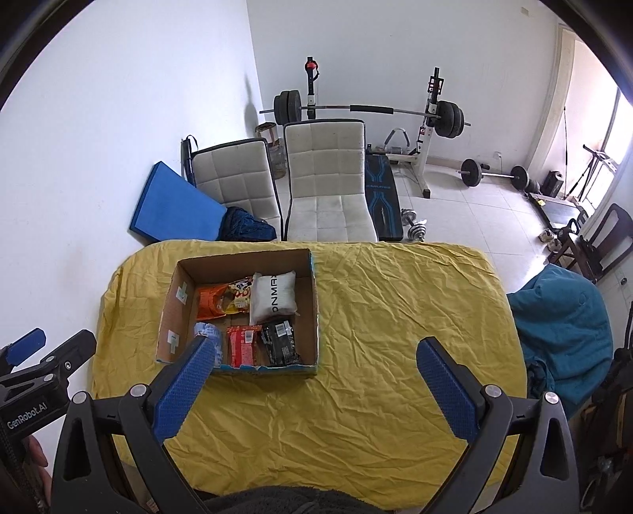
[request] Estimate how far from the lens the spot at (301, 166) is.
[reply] The spot at (301, 166) sits about 1126 mm away.
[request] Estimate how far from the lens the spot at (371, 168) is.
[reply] The spot at (371, 168) sits about 1773 mm away.
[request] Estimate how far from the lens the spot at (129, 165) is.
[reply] The spot at (129, 165) sits about 598 mm away.
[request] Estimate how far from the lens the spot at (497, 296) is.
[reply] The spot at (497, 296) sits about 517 mm away.
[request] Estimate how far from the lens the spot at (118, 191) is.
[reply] The spot at (118, 191) sits about 569 mm away.
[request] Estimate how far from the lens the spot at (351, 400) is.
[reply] The spot at (351, 400) sits about 435 mm away.
